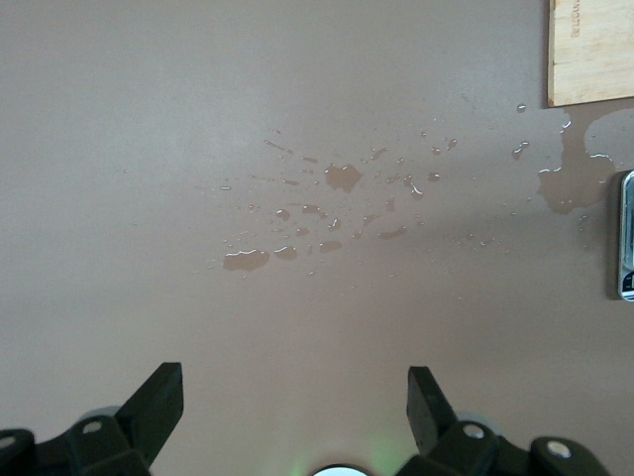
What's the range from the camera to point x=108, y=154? 56.9 cm.
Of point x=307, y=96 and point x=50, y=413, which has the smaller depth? Point x=307, y=96.
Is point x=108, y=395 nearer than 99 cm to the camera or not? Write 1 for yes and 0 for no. 1
